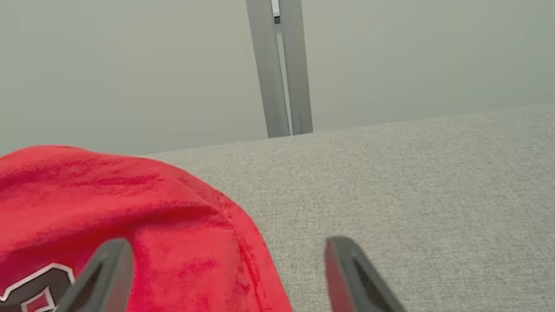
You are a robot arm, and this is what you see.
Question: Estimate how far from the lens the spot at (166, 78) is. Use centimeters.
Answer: Approximately 77.7 centimeters.

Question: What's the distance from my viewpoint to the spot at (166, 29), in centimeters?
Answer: The camera is 74.6 centimeters from the spot at (166, 29).

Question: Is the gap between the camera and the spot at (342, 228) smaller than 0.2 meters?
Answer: no

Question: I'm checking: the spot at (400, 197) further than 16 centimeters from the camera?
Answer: yes

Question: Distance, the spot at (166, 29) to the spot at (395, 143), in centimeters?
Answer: That's roughly 44.1 centimeters.

